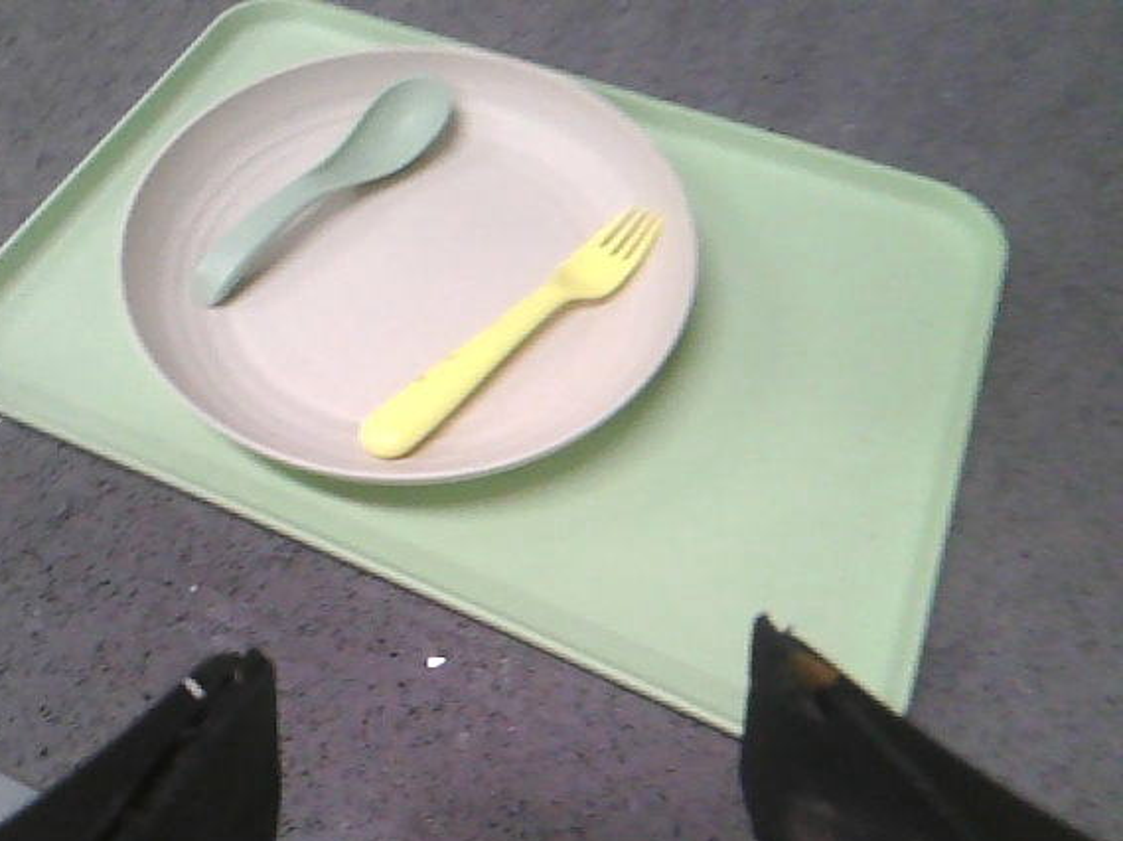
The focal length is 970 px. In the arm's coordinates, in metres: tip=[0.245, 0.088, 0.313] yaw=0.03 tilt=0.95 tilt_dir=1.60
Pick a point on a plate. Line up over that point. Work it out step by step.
Plate: pixel (405, 265)
Spot straight below the gripper: below the picture
Offset right in the picture: about -0.037 m
Offset up in the picture: about 0.257 m
Picture right, in the arm's axes = (cos(yaw), sin(yaw)) = (cos(0.03), sin(0.03)) = (1.000, 0.030)
Picture up, in the arm's axes = (-sin(yaw), cos(yaw)) = (-0.030, 1.000)
Move = offset right * picture right + offset up * picture up = -0.037 * (1.000, 0.030) + 0.257 * (-0.030, 1.000) = (-0.045, 0.256) m
Target = tip + move = (0.245, 0.088) + (-0.045, 0.256) = (0.200, 0.344) m
Length of the move = sqrt((-0.045)^2 + 0.256^2) = 0.260 m
Lined up before moving (within 0.02 m)? 0.260 >= 0.02, so no
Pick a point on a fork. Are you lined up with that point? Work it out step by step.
Fork: pixel (598, 267)
Spot straight below the gripper: below the picture
Offset right in the picture: about 0.043 m
Offset up in the picture: about 0.248 m
Picture right, in the arm's axes = (cos(yaw), sin(yaw)) = (cos(0.03), sin(0.03)) = (1.000, 0.030)
Picture up, in the arm's axes = (-sin(yaw), cos(yaw)) = (-0.030, 1.000)
Move = offset right * picture right + offset up * picture up = 0.043 * (1.000, 0.030) + 0.248 * (-0.030, 1.000) = (0.036, 0.249) m
Target = tip + move = (0.245, 0.088) + (0.036, 0.249) = (0.281, 0.337) m
Length of the move = sqrt(0.036^2 + 0.249^2) = 0.252 m
Lined up (within 0.02 m)? 0.252 >= 0.02, so no
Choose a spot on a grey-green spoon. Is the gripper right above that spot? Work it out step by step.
Grey-green spoon: pixel (409, 113)
Spot straight below the gripper: below the picture
Offset right in the picture: about -0.038 m
Offset up in the picture: about 0.341 m
Picture right, in the arm's axes = (cos(yaw), sin(yaw)) = (cos(0.03), sin(0.03)) = (1.000, 0.030)
Picture up, in the arm's axes = (-sin(yaw), cos(yaw)) = (-0.030, 1.000)
Move = offset right * picture right + offset up * picture up = -0.038 * (1.000, 0.030) + 0.341 * (-0.030, 1.000) = (-0.048, 0.340) m
Target = tip + move = (0.245, 0.088) + (-0.048, 0.340) = (0.197, 0.428) m
Length of the move = sqrt((-0.048)^2 + 0.340^2) = 0.343 m
Lined up (within 0.02 m)? 0.343 >= 0.02, so no
